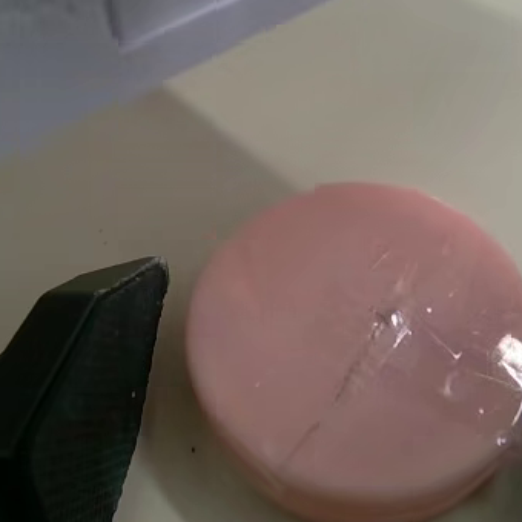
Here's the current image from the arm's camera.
Side to side, the width of the pale-pink makeup sponge @ (x=364, y=338) is about 2 inches.
The camera is separated from the pale-pink makeup sponge @ (x=364, y=338) by 3 inches.
